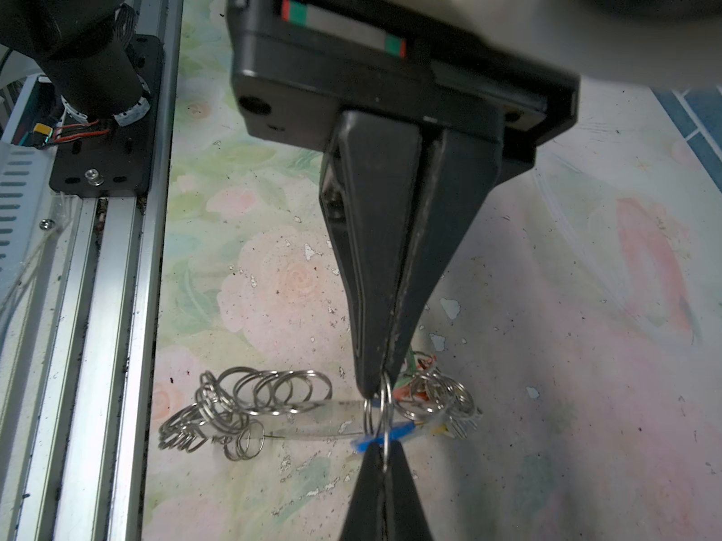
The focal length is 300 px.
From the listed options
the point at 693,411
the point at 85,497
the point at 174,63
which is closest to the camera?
the point at 85,497

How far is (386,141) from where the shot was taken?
75 mm

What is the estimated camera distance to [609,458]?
0.244 metres

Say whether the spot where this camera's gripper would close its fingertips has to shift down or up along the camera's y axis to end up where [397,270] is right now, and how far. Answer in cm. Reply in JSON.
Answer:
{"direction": "up", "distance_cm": 5.4}

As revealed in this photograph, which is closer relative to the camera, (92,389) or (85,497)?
(85,497)

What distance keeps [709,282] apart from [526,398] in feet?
0.978

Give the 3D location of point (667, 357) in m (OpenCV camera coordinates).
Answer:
(0.316, 0.083, 0.291)

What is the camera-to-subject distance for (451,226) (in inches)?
3.35

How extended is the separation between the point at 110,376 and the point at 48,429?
4.2 cm

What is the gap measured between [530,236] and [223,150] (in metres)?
0.338

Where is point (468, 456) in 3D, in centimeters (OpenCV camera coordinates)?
(8.6, 13.9, 23.3)

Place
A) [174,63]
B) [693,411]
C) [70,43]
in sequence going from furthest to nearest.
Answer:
[174,63] > [693,411] > [70,43]

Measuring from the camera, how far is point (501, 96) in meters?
0.082

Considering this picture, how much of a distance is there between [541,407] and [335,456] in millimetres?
181

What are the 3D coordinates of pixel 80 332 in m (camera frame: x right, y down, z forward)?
(-0.213, 0.045, 0.246)

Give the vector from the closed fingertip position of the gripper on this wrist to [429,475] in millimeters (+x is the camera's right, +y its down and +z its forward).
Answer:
(48, 93, 133)

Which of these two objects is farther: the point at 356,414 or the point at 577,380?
the point at 577,380

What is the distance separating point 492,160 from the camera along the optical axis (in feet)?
0.266

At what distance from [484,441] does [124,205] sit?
364mm

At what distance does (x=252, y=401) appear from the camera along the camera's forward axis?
23.3 centimetres

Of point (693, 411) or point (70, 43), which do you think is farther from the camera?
point (693, 411)

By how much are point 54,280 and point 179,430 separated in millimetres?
152

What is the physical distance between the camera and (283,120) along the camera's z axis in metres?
0.082

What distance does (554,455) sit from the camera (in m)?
0.240

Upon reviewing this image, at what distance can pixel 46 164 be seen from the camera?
29.3 cm

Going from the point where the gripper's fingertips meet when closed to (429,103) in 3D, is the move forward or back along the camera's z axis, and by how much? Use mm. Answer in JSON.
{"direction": "back", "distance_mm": 17}

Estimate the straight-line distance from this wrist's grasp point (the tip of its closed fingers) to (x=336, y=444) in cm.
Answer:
15.2
